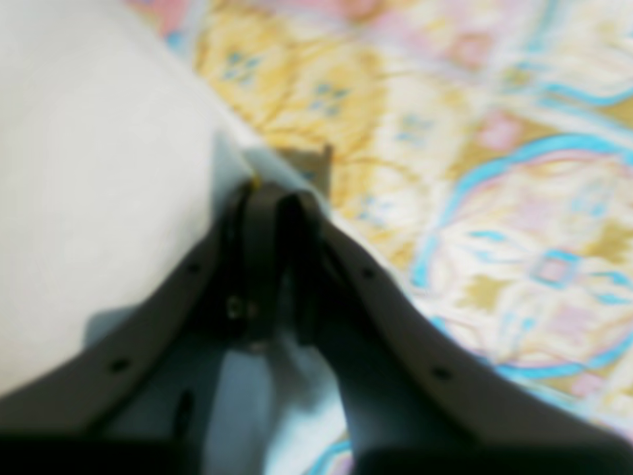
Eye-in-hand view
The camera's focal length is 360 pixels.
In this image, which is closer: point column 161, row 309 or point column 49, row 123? point column 161, row 309
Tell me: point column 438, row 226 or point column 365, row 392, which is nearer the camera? point column 365, row 392
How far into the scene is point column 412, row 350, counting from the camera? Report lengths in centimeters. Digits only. 6.3
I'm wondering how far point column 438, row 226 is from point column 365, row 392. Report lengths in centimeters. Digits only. 6.6
